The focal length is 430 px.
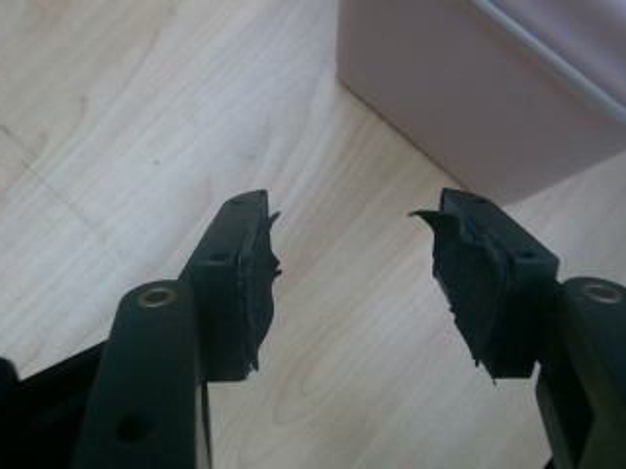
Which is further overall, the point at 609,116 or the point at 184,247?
the point at 184,247

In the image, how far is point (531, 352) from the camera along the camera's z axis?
82 mm

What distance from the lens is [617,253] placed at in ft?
0.835

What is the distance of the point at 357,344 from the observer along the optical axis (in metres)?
0.245

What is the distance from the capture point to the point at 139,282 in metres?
0.251

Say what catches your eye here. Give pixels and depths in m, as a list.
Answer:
- box (538, 88): 0.154 m

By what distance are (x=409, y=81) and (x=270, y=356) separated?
0.550 feet

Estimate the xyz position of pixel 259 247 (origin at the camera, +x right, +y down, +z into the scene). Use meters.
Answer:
(-0.012, 0.003, 0.096)

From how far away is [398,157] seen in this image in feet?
0.869

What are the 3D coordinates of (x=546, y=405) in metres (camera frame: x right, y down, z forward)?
(0.043, 0.031, 0.075)

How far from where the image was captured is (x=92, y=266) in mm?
252

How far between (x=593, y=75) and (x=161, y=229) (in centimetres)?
22.4

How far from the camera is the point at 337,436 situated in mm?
236

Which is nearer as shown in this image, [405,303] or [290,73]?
[405,303]

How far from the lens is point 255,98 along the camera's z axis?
27.1cm

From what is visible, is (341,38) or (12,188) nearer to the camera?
(341,38)

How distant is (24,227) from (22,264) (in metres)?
0.022

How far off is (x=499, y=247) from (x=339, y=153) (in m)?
0.191
